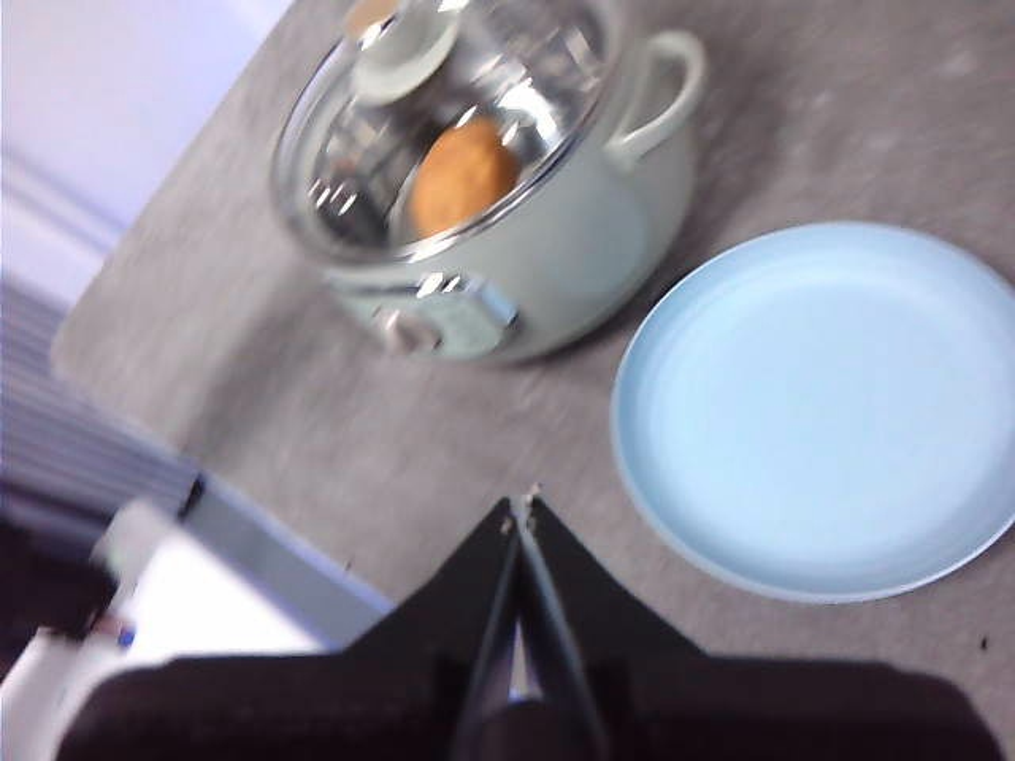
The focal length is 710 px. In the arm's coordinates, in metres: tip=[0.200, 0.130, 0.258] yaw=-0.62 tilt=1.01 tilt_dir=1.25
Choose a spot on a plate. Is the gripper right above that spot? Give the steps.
Plate: pixel (825, 413)
Where the gripper would land: (744, 711)
Offset right in the image ≈ 0.064 m
Offset up in the image ≈ 0.134 m
Image right, in the arm's axes = (cos(yaw), sin(yaw)) = (cos(-0.62), sin(-0.62)) = (0.814, -0.581)
Image up, in the arm's axes = (-sin(yaw), cos(yaw)) = (0.581, 0.814)
Move = offset right × image right + offset up × image up = 0.064 × (0.814, -0.581) + 0.134 × (0.581, 0.814) = (0.130, 0.072) m
Target = tip + move = (0.200, 0.130) + (0.130, 0.072) = (0.330, 0.202) m
Distance to move = √(0.130² + 0.072²) = 0.149 m
Lined up (within 0.02 m)? 0.149 ≥ 0.02, so no
